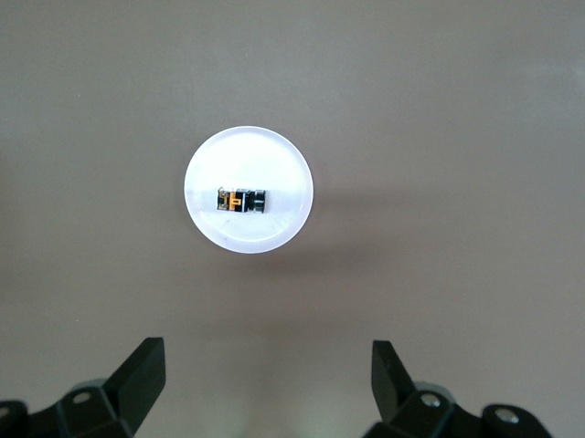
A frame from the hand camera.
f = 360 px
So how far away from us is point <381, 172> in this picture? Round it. about 21 inches
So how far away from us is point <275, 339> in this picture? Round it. about 23 inches
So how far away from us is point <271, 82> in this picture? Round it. about 19 inches
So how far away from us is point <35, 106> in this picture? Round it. about 19 inches
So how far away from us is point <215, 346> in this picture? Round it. about 23 inches
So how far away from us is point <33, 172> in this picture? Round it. about 20 inches
